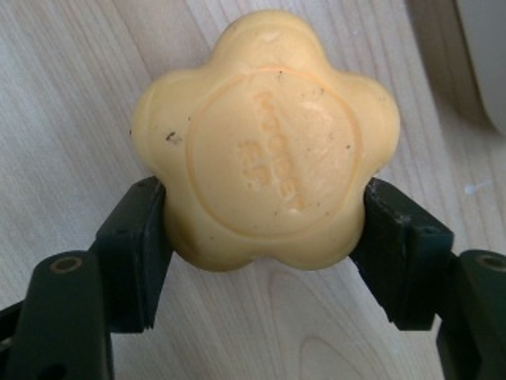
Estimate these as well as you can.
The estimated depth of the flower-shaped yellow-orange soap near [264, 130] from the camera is 6.4 cm.
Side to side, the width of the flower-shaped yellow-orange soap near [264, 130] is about 5.3 cm.
